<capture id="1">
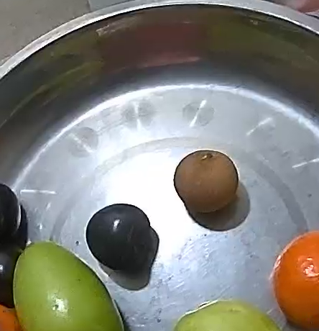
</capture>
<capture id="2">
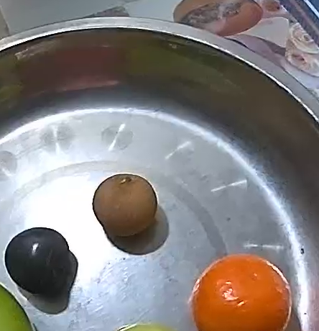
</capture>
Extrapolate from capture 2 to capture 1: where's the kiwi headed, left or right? right
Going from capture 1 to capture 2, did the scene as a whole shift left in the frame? yes
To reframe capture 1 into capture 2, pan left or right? right
